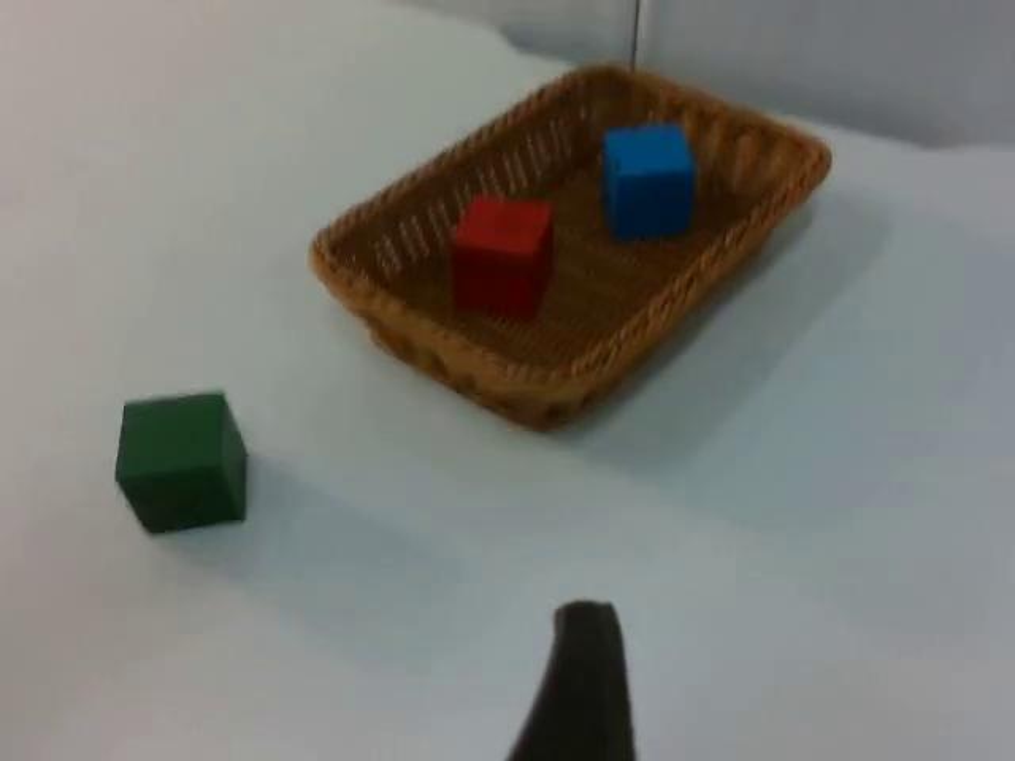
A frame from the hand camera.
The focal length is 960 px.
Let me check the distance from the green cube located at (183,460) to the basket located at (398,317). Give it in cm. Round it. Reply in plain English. distance from the green cube located at (183,460) to the basket located at (398,317) is roughly 13 cm
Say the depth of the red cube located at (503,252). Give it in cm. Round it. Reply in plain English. In camera coordinates, the red cube located at (503,252) has a depth of 54 cm.
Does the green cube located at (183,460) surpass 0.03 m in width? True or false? true
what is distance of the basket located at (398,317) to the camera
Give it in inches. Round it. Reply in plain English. The z-distance from the camera to the basket located at (398,317) is 20 in.
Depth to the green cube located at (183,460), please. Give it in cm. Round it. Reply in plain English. In this image, the depth of the green cube located at (183,460) is roughly 46 cm.
